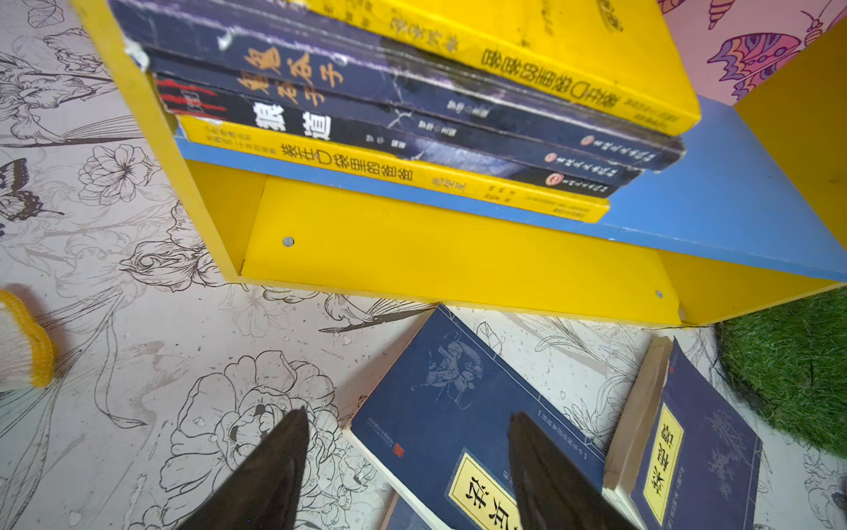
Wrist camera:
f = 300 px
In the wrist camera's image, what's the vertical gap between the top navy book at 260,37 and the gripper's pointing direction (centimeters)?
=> Up 10.3cm.
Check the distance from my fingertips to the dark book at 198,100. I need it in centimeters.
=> 13.0cm.
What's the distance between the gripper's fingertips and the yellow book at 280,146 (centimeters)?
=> 11.3cm.
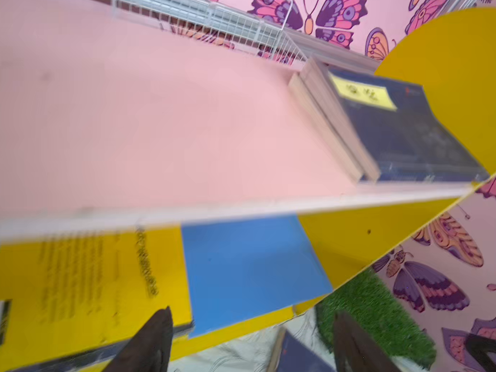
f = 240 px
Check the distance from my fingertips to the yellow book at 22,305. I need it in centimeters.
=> 24.0cm.
